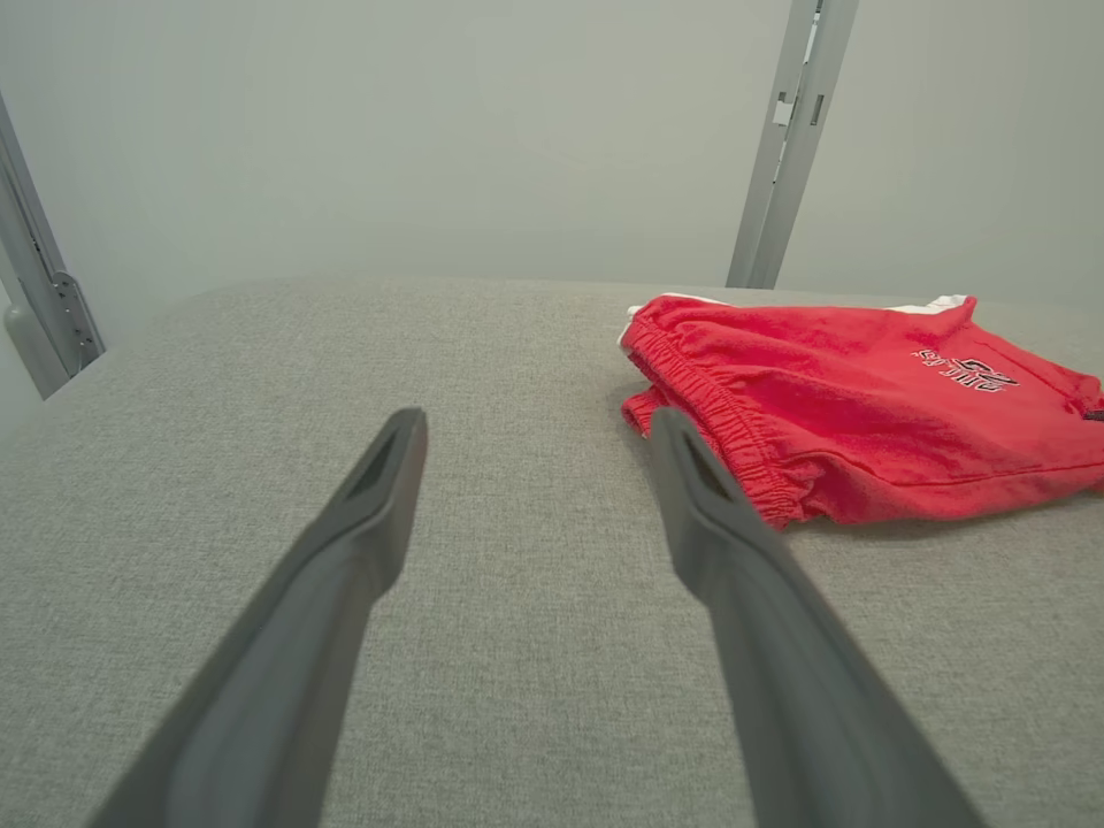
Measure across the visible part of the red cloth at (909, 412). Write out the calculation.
Actual span ≈ 24.0 cm
Edge pixels: (623, 410), (1081, 414)
Apparent span = sqrt((1081 - 623)^2 + (414 - 410)^2) = 458 px
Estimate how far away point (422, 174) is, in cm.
72.9
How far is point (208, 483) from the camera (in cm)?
27.0
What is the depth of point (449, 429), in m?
0.302
